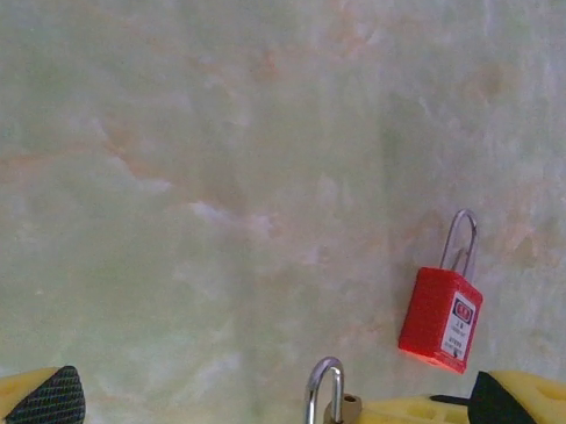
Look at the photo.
[request] whether the spot at pixel (124, 252) is farther from the viewer than the spot at pixel (408, 36)
[reply] no
[request] Depth order question: does the spot at pixel (510, 324) come after the spot at pixel (554, 275) going away from the camera?
[reply] no
[request] Range to the spot at pixel (224, 103)?
[reply] 15.5 cm
[request] How far away from the viewer does the spot at pixel (130, 151) sit?
[reply] 13.3 cm
[request] What depth would a depth sensor at the camera report for the spot at pixel (267, 212)?
[reply] 16.9 cm
[request] Find the real distance, not the image one, between the spot at pixel (224, 103) and the spot at pixel (130, 151).
[reply] 3.8 cm
